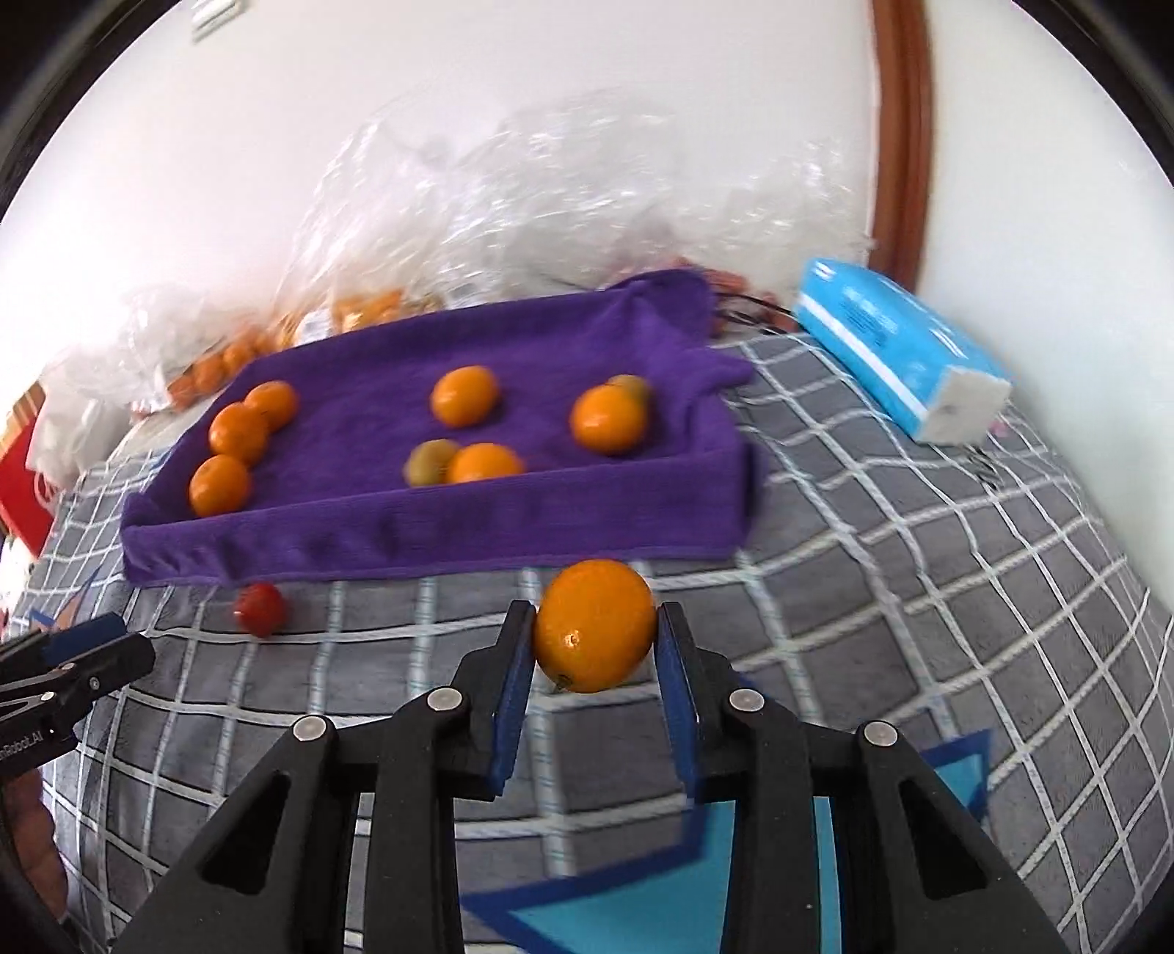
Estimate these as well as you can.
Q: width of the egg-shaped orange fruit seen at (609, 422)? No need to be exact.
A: 4cm
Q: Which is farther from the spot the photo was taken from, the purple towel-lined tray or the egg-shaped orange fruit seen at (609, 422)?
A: the egg-shaped orange fruit
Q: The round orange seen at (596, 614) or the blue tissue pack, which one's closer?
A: the round orange
